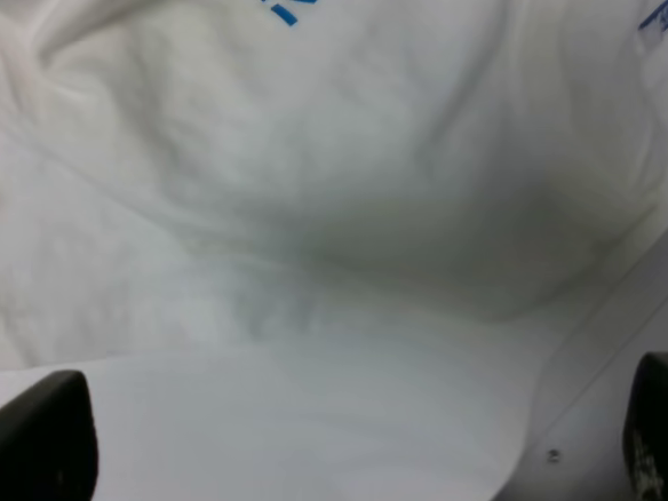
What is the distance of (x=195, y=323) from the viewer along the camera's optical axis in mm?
270

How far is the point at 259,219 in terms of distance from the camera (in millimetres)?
269

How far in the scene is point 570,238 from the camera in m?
0.29

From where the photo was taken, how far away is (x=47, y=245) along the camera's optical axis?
256mm

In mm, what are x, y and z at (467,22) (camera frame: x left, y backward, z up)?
(-52, -273, 89)

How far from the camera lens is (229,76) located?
0.834ft

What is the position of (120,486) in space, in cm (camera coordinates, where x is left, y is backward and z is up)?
(8.3, -27.2, -9.2)

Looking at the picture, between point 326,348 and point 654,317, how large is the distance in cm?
15.1

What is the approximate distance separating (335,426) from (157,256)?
0.10 m

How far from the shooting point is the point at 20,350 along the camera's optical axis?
0.848 ft

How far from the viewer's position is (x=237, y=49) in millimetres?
253

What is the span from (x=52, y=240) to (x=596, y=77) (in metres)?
0.22

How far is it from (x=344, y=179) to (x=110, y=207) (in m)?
0.09

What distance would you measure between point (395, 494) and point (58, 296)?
0.16 m

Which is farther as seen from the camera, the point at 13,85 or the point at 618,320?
the point at 618,320

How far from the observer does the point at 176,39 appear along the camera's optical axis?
0.25 m

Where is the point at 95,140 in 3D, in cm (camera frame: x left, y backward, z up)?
(8.7, -25.4, 4.0)

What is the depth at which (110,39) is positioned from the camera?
24.9cm

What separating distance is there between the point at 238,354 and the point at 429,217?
0.308ft
